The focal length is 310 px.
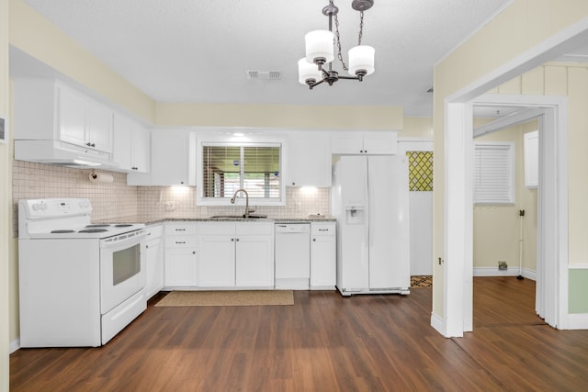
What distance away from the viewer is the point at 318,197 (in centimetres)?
474

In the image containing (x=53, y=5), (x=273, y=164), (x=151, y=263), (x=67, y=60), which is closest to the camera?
(x=53, y=5)

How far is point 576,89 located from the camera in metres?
3.03

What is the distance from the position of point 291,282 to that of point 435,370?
2.19 meters

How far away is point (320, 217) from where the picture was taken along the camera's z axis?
438cm

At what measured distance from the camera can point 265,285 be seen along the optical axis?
411 cm

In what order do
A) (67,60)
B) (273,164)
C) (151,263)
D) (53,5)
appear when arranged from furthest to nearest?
(273,164) → (151,263) → (67,60) → (53,5)

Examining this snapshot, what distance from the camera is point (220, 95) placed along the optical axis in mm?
3986

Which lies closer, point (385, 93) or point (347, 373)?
point (347, 373)

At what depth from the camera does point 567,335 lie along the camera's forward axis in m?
2.83

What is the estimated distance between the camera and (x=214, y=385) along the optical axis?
6.76 ft

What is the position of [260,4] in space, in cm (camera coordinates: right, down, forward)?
(-23, -131, 214)

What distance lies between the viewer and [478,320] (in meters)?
3.16

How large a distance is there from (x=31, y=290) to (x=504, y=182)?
237 inches

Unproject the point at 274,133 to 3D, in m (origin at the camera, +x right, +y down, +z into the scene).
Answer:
(-0.28, -0.89, 4.46)

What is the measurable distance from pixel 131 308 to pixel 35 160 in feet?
5.22

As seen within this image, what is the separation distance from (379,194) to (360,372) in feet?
7.31

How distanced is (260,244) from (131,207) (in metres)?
1.99

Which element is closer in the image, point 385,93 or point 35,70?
point 35,70

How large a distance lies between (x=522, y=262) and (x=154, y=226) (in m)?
5.39

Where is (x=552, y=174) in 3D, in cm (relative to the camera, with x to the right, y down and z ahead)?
(249, -20, 302)

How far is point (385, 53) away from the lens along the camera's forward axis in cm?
286

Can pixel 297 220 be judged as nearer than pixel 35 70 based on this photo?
No
